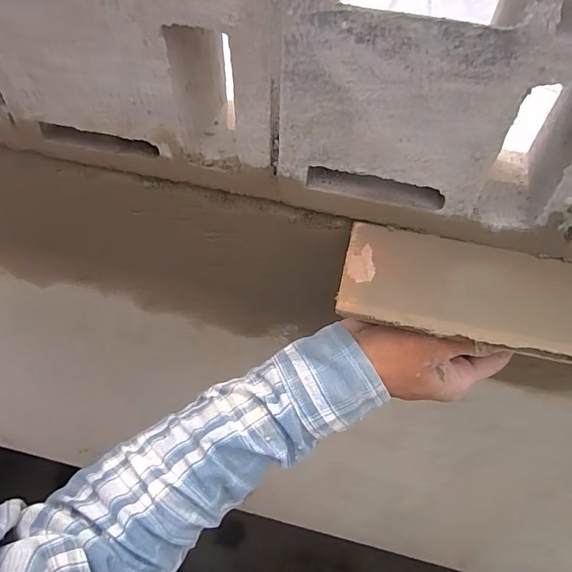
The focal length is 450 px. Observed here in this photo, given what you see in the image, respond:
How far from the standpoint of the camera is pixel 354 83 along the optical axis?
267 mm

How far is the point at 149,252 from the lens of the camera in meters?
0.449

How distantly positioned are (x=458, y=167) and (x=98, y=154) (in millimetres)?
266

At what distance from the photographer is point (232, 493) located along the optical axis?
0.314m

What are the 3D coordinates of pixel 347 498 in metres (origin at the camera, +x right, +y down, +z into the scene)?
(0.134, 0.466, 0.952)

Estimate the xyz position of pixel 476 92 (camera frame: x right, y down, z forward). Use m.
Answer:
(0.105, -0.105, 0.253)

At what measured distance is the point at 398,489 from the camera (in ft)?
2.676

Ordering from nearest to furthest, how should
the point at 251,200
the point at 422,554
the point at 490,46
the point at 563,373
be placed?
the point at 490,46 → the point at 251,200 → the point at 563,373 → the point at 422,554

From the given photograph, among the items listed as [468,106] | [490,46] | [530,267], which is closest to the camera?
[490,46]

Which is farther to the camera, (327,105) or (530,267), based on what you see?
(530,267)

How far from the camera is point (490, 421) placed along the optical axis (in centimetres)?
53.8

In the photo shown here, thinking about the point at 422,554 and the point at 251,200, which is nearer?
the point at 251,200

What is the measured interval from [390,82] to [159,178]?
19.1 cm

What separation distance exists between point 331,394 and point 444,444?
40.7 centimetres

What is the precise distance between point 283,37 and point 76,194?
0.242 meters

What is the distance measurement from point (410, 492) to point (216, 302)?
59.2cm

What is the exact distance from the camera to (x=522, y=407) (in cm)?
48.9

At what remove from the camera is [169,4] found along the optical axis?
26.1 cm

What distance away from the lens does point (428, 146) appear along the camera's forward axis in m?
0.285

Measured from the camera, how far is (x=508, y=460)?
609mm

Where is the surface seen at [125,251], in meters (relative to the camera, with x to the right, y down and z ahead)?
(-0.160, -0.033, 0.458)

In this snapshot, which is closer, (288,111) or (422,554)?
(288,111)

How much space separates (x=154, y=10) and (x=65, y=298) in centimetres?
38.8
